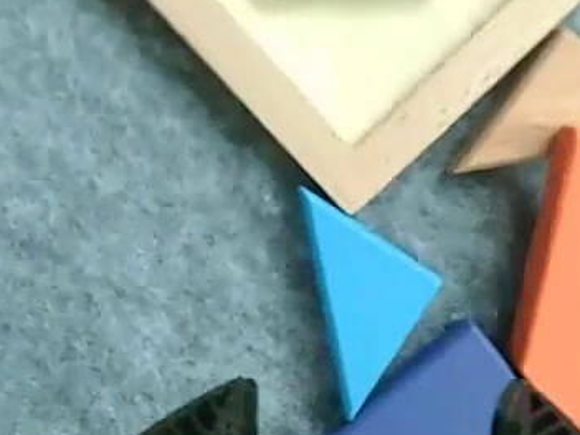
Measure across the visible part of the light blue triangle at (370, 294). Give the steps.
True size ~ 2.4 cm
Edge pixels: (323, 304), (439, 281)
Size in pixels = sqrt((439 - 323)**2 + (304 - 281)**2) = 118 px
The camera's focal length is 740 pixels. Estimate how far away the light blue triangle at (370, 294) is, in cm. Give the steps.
Distance from the camera = focal length * true size / size in pixels = 740 * 2.4 / 118 = 15.1 cm
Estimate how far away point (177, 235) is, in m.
0.153
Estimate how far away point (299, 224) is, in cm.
15.4
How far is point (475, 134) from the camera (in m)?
0.150
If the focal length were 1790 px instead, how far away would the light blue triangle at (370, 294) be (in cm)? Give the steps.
Distance from the camera = focal length * true size / size in pixels = 1790 * 2.4 / 118 = 36.4 cm
